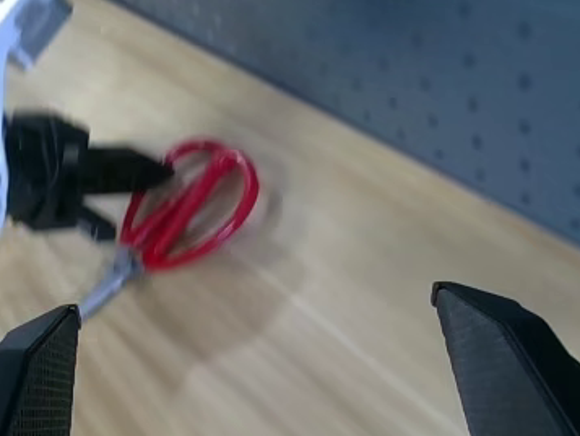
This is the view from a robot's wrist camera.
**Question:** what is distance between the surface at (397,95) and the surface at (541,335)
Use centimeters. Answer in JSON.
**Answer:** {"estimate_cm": 22.9}

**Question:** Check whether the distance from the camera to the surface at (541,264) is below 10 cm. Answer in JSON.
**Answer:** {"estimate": false}

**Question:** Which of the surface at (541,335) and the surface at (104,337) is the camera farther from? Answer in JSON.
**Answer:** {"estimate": "surface at (104,337)"}

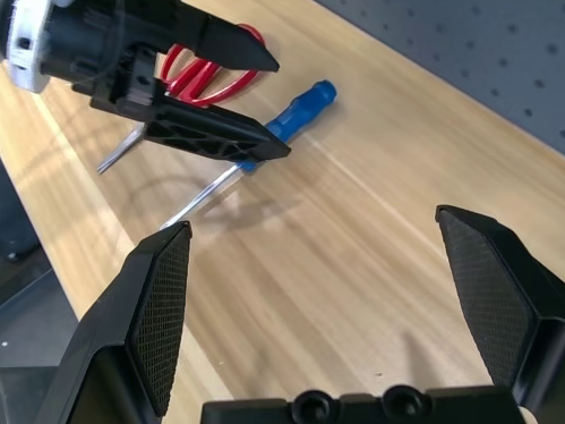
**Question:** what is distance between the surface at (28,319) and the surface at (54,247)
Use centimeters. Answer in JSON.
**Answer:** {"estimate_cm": 89.2}

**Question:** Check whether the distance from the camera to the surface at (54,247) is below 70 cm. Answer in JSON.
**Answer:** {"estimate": true}

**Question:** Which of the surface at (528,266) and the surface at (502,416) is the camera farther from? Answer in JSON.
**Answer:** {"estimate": "surface at (528,266)"}

